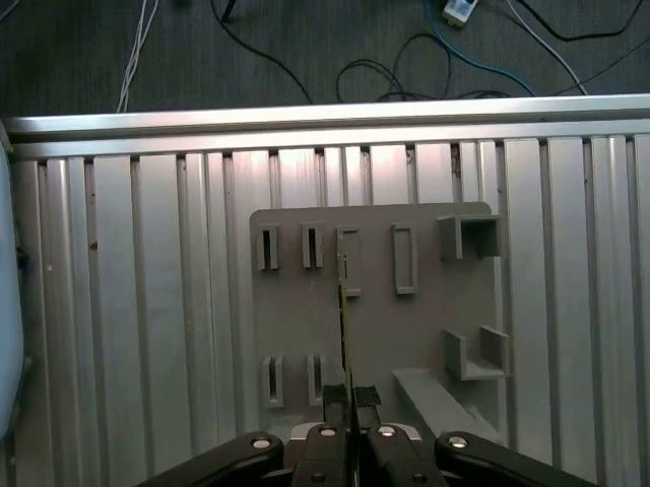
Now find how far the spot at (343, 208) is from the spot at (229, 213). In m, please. 0.100 metres.
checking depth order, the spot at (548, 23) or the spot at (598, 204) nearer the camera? The spot at (598, 204).
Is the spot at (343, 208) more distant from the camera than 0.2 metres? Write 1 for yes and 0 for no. 1
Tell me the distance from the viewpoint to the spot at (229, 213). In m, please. 0.351 metres.
